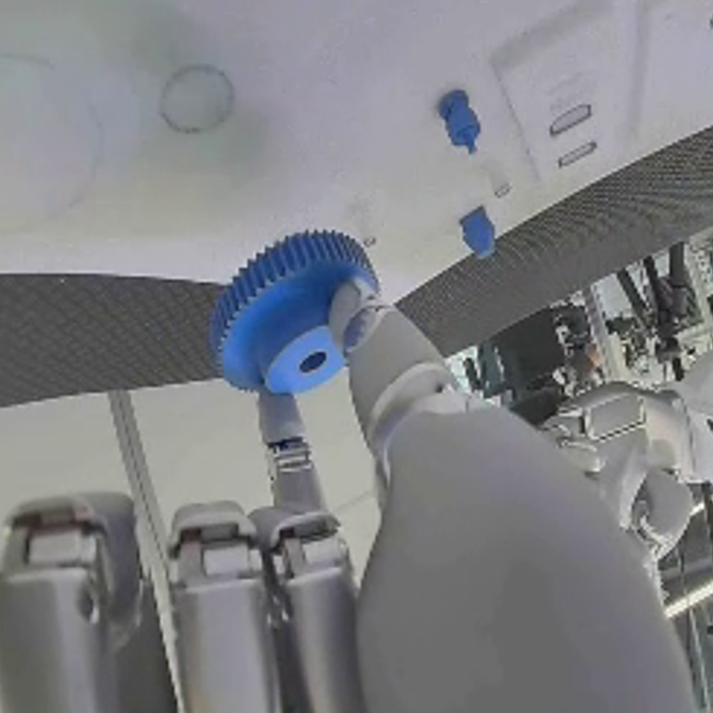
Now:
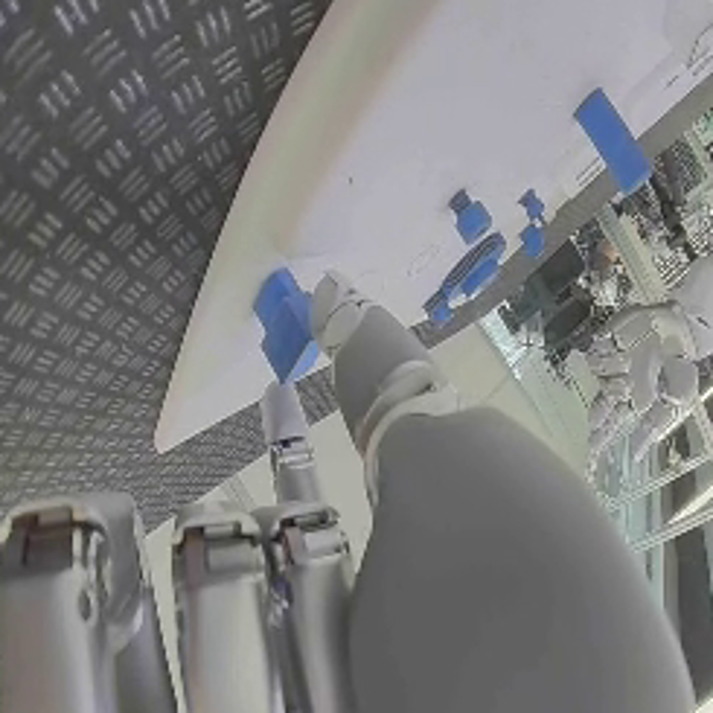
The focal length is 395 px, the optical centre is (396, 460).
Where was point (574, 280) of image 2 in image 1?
[551, 373]
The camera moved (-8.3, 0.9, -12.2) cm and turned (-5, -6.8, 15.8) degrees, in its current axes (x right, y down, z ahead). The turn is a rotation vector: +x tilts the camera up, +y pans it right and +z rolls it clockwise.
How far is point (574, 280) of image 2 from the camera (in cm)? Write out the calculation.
Same point in image 1: (551, 373)
Lens distortion: too large to triangulate
Depth by eye ≈ 182.5 cm
